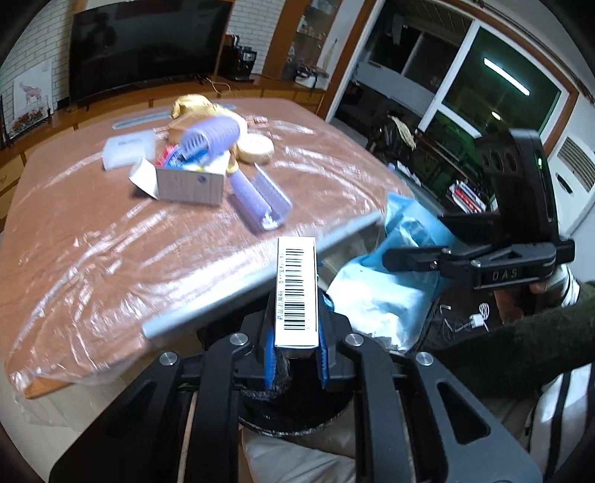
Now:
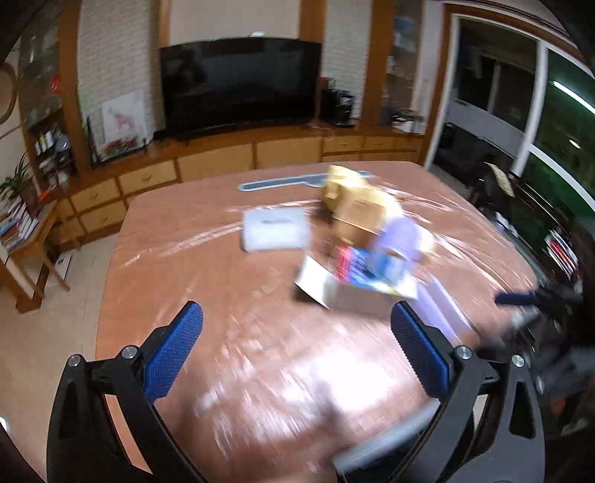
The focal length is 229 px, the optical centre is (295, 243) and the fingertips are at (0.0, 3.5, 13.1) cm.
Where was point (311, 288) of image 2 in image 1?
[143, 183]
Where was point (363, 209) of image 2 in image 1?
[196, 120]
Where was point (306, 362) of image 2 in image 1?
[131, 241]
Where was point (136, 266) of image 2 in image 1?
[28, 200]
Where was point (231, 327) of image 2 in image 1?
[84, 223]
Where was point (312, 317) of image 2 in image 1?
[143, 207]
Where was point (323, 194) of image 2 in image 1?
[171, 116]
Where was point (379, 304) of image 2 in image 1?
[192, 184]
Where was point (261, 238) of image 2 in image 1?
[116, 156]
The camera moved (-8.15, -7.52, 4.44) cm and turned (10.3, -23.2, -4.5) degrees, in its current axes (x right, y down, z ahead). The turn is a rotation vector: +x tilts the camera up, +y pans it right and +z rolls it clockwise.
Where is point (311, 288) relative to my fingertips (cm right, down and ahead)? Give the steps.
Match in image 1: (143, 183)
Lens distortion: too large to triangulate
Depth by eye: about 20.6 cm
Right of the camera = (x - centre x) * depth / focal length = (311 - 295) * 20.6 / 229 = 1.4 cm
Down from the camera = (y - centre y) * depth / focal length = (288 - 243) * 20.6 / 229 = 4.0 cm
Offset = (right, down, depth) - fingertips = (1.4, 4.0, 20.6) - (0.0, 3.5, 13.1) = (1.4, 0.5, 7.5) cm
Between the fingers? no
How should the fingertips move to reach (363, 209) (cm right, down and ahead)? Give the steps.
Match in image 1: (196, 120)
Lens distortion: too large to triangulate
Depth by eye: about 23.9 cm
Right of the camera: about 7.4 cm
Down from the camera: about -3.6 cm
Offset = (right, down, depth) - fingertips = (7.4, -3.6, 23.9) - (0.0, 3.5, 13.1) = (7.4, -7.1, 10.8) cm
Between the fingers? no
